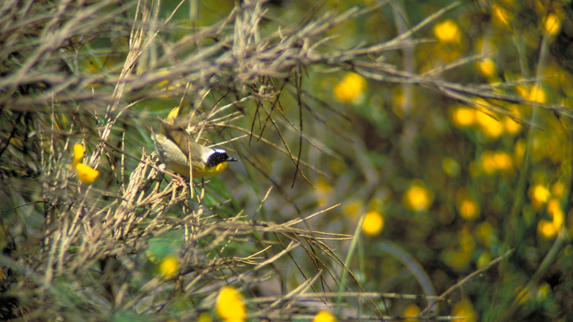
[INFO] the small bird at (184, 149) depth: 57 centimeters
